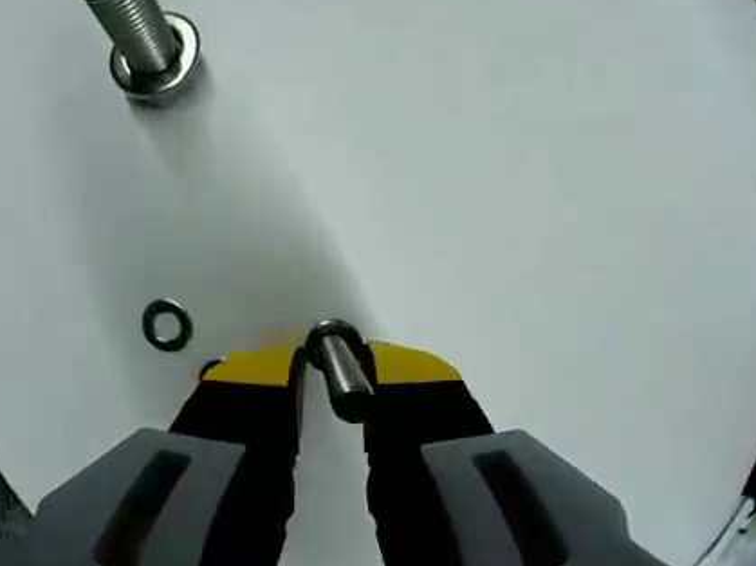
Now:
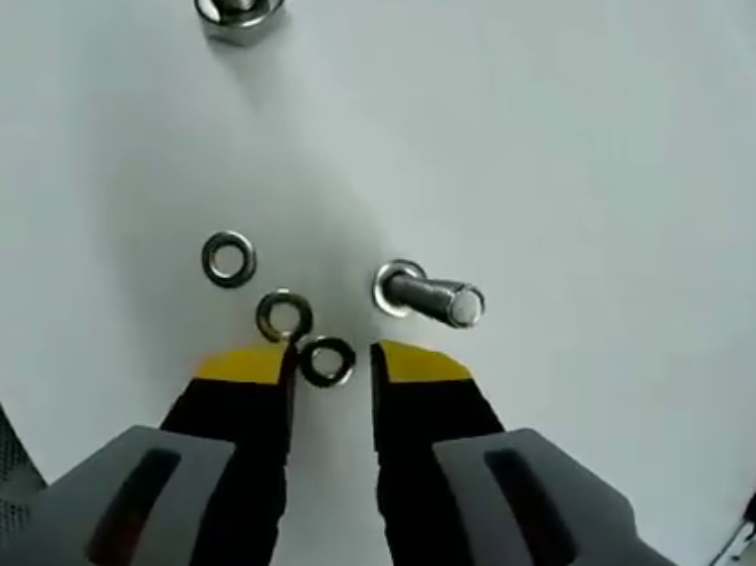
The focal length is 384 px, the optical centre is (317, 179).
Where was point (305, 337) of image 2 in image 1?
hidden
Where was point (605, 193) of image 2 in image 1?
[553, 220]
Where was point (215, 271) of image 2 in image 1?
[155, 335]
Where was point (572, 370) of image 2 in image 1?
[524, 399]
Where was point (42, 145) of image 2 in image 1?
out of view
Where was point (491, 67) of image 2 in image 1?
[424, 101]
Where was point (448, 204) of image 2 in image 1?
[378, 254]
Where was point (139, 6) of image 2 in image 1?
[66, 67]
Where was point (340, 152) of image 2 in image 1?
[263, 211]
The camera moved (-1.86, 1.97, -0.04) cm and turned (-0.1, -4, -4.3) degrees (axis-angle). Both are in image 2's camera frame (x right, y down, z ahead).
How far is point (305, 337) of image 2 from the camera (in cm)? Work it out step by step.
Same point in image 1: hidden, so can't triangulate
Estimated depth ≈ 12.2 cm
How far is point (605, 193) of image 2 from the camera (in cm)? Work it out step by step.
Same point in image 1: (553, 220)
Lens distortion: too large to triangulate
Estimated depth ≈ 13.9 cm
